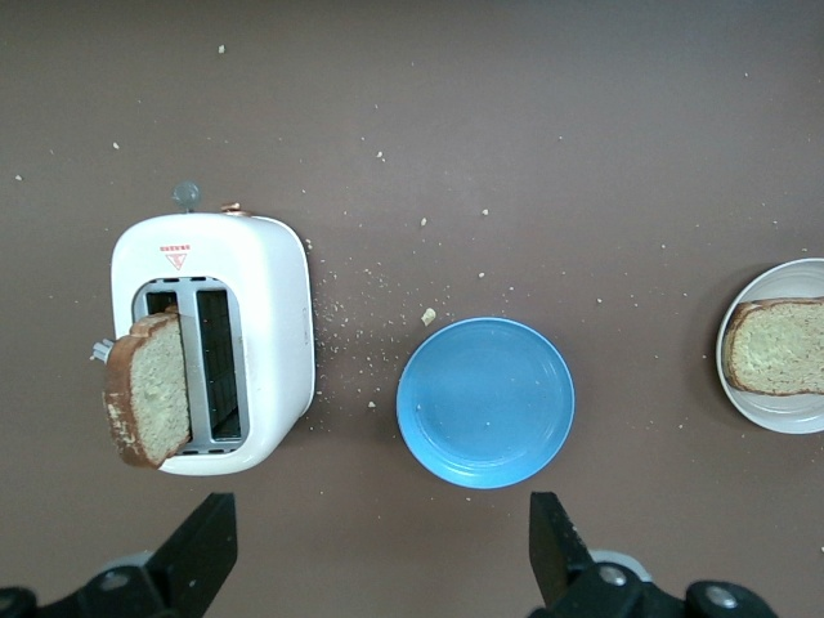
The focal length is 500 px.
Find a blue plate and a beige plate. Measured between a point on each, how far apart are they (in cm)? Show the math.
Blue plate: at (484, 402), depth: about 57.3 cm
Beige plate: at (773, 412), depth: about 56.7 cm
Gap across the image: about 33.1 cm
Depth gap = 57.3 - 56.7 = 0.6 cm
Distance = sqrt(gap across the image^2 + depth gap^2) = sqrt(33.1^2 + 0.6^2) = 33.1 cm
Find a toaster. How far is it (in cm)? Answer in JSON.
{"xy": [213, 343], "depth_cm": 43.1}
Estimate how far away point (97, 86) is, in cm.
53.0
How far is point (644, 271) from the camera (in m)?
0.558
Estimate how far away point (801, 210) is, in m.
0.547
